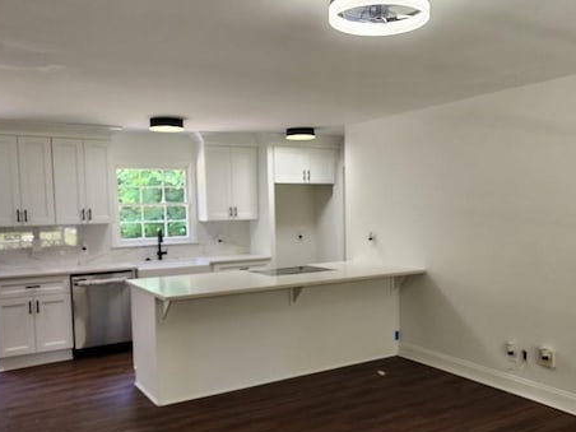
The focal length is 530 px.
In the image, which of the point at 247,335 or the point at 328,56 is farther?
the point at 247,335

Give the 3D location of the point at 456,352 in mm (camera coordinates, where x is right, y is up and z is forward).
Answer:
(1410, -1138, 4276)

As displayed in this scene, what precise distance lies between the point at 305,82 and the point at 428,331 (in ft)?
8.08

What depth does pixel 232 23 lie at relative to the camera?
7.66 ft

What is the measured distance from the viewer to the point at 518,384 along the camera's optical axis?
147 inches

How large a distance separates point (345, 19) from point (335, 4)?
0.53 ft

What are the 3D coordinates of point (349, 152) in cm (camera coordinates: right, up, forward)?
(63, 64, 536)

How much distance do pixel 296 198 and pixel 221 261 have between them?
158 centimetres

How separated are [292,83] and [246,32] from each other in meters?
1.05

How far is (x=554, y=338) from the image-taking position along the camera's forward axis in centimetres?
350

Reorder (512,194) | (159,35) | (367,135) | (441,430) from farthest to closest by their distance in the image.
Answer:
(367,135) → (512,194) → (441,430) → (159,35)

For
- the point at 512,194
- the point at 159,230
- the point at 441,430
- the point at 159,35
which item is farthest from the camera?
the point at 159,230

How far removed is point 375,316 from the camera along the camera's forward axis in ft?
15.6

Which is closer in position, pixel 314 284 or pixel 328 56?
pixel 328 56

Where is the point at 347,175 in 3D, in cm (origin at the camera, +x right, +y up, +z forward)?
(61, 41, 540)

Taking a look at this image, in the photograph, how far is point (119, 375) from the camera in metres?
4.52

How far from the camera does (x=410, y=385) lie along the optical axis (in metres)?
4.03

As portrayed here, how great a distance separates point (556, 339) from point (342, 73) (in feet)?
7.53

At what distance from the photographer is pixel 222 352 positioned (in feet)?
13.1

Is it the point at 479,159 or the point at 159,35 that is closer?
the point at 159,35

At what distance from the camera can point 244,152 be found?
6.28 m

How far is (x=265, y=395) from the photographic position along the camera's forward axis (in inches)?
154

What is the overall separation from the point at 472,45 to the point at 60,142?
13.4 feet
